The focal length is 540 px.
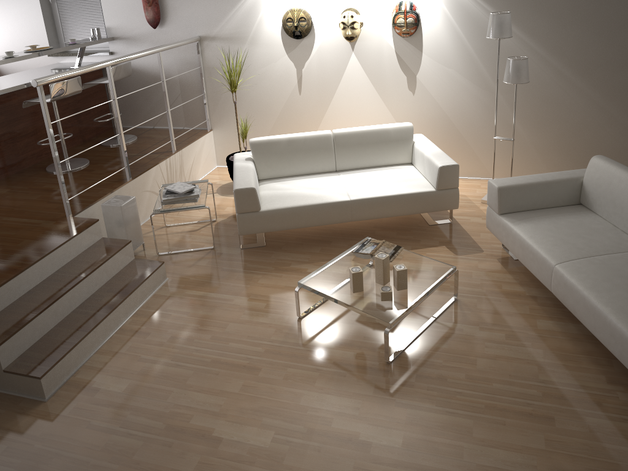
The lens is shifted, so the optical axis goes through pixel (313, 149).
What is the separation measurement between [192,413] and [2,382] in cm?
111

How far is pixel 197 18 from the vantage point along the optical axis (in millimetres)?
5718

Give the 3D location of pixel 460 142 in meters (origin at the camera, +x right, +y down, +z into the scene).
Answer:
(1.46, -0.07, 5.32)

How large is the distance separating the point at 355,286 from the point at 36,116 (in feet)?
12.6

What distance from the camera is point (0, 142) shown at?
4923 millimetres

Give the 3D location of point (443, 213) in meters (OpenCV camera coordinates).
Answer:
(1.13, 0.56, 4.69)

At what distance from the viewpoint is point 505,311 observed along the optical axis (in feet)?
10.9

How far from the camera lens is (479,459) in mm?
2361

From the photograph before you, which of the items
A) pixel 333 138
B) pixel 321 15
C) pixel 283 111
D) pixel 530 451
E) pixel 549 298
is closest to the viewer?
pixel 530 451

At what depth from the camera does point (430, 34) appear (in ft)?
16.6

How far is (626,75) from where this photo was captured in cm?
470

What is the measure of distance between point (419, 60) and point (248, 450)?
12.3 ft

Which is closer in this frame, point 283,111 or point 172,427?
point 172,427

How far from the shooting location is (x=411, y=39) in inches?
202

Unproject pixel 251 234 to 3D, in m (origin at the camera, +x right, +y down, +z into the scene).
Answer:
(-0.53, 0.72, 4.55)

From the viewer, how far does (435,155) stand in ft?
14.5

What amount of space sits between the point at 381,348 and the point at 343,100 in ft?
9.69

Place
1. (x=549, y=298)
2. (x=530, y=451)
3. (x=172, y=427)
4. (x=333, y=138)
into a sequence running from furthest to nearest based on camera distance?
1. (x=333, y=138)
2. (x=549, y=298)
3. (x=172, y=427)
4. (x=530, y=451)

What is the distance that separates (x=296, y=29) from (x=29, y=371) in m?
3.72

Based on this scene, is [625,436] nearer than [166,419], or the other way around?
[625,436]

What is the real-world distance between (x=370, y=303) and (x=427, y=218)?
1695 millimetres

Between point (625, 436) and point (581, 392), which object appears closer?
point (625, 436)

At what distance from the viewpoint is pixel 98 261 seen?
12.0ft
